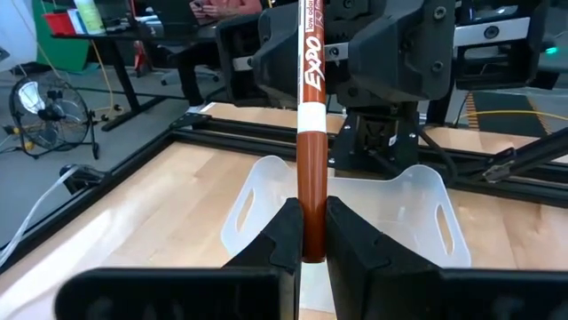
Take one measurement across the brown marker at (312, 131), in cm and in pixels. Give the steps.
True span ≈ 1.1 cm
Edges: (297, 131), (326, 131)
Span in the image = 326 - 297 = 29 px
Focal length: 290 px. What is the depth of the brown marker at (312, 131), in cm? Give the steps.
Depth = focal length · true span / span in the image = 290 · 1.1 / 29 = 11.0 cm
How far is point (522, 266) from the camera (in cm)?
27.5
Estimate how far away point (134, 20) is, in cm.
191.7
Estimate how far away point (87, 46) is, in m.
3.07
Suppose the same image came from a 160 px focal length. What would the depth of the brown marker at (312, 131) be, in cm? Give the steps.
Depth = focal length · true span / span in the image = 160 · 1.1 / 29 = 6.1 cm
